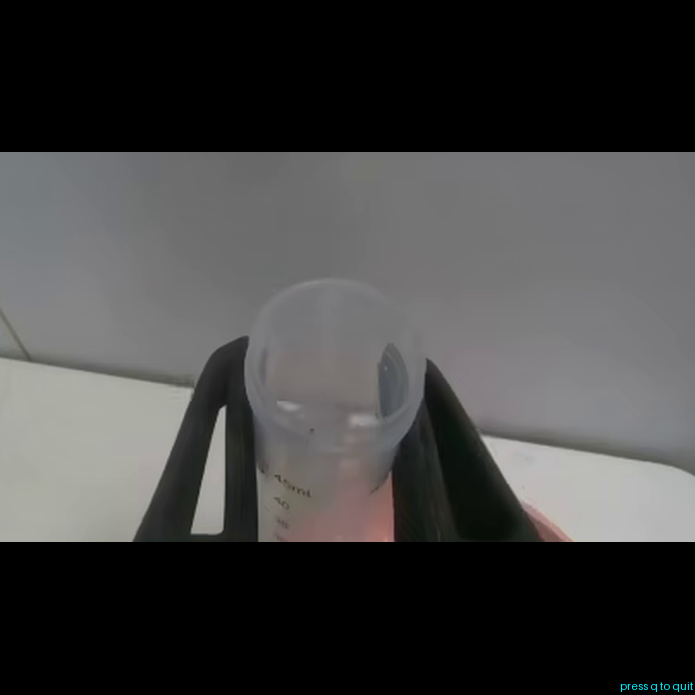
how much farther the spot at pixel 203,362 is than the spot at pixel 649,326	0.053 metres.
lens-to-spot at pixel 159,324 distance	0.269 metres.
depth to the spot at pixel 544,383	0.273 metres.
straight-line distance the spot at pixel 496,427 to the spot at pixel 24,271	0.250 metres.
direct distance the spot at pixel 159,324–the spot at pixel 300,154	0.124 metres.
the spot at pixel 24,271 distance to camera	0.248 metres.
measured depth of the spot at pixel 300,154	0.188 metres.
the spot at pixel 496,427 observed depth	0.307 metres.
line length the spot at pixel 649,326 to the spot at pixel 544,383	0.052 metres.
